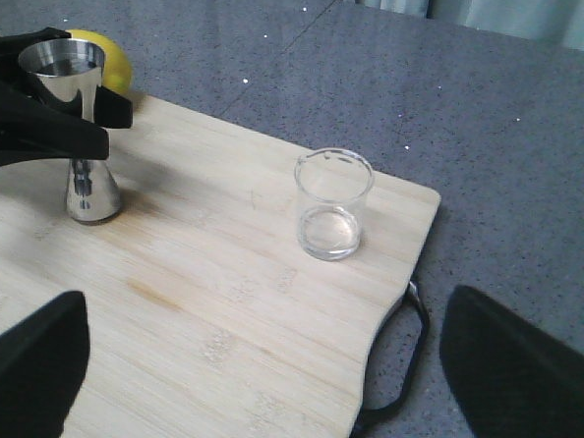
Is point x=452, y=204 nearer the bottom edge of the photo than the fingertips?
no

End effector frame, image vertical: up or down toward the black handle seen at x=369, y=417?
down

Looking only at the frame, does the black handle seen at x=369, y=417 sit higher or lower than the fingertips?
lower

